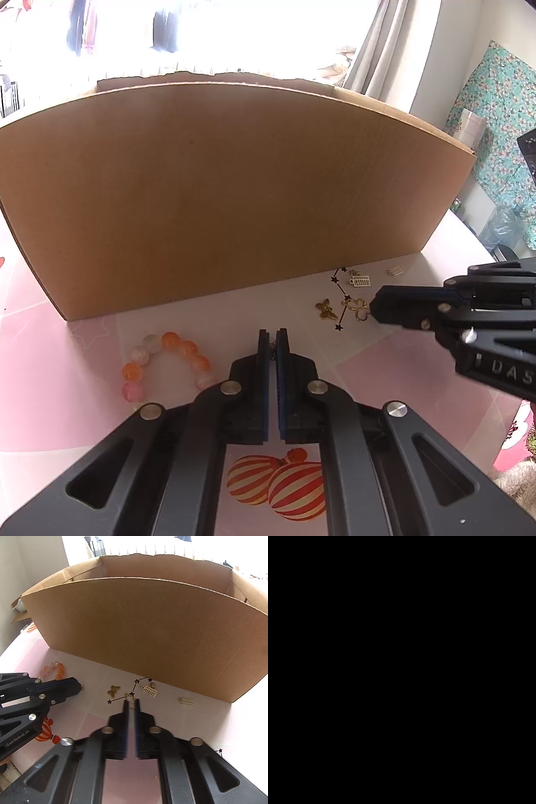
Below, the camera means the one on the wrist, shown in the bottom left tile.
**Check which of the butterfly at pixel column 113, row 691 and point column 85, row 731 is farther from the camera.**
The butterfly at pixel column 113, row 691

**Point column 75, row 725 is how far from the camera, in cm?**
~14.3 cm

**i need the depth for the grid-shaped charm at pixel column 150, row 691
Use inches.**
~6.5 in

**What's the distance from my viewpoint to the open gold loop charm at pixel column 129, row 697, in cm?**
~16.1 cm

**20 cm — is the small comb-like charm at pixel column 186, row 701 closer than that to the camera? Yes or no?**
Yes

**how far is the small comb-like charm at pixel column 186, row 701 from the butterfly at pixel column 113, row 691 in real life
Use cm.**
~9.2 cm

